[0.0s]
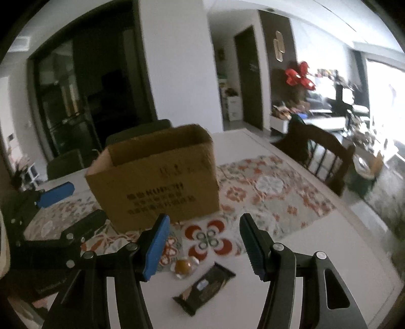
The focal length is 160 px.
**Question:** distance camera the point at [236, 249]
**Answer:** Roughly 0.234 m

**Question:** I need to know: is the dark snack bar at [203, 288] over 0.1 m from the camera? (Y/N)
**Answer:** Y

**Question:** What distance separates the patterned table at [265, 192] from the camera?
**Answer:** Roughly 0.338 m

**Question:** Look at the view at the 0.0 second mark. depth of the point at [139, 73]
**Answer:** Roughly 1.139 m

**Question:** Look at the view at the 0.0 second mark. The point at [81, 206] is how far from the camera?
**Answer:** Roughly 0.384 m

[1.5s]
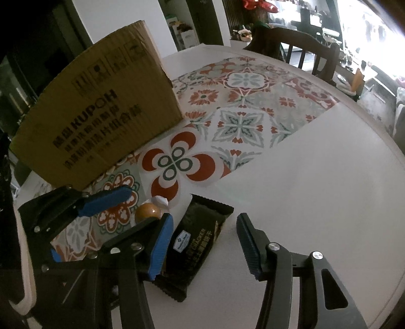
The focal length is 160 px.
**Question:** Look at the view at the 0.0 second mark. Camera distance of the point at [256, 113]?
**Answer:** Roughly 2.805 m

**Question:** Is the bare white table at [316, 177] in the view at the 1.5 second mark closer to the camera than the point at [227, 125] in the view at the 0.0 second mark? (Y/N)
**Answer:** Y

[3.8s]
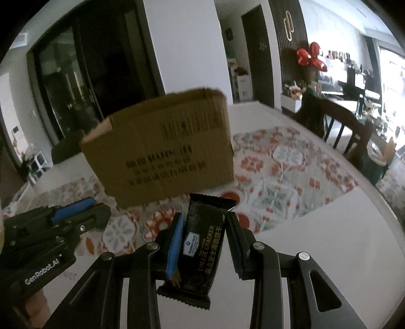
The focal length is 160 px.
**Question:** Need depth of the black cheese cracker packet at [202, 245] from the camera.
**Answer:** Roughly 0.097 m

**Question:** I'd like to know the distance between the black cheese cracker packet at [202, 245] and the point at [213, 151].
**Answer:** Roughly 0.151 m

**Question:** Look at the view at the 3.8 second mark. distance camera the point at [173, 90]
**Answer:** Roughly 1.204 m

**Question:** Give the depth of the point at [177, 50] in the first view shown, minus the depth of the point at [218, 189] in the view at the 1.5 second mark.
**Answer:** 0.881 m

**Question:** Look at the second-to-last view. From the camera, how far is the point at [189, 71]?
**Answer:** Roughly 0.314 m

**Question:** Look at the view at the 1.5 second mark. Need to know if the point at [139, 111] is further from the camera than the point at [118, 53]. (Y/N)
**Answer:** Y

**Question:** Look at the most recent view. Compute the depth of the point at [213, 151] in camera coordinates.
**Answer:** Roughly 0.224 m

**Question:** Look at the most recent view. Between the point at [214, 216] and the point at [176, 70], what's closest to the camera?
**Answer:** The point at [214, 216]

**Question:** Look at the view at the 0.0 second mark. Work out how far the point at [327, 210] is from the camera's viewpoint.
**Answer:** Roughly 0.254 m

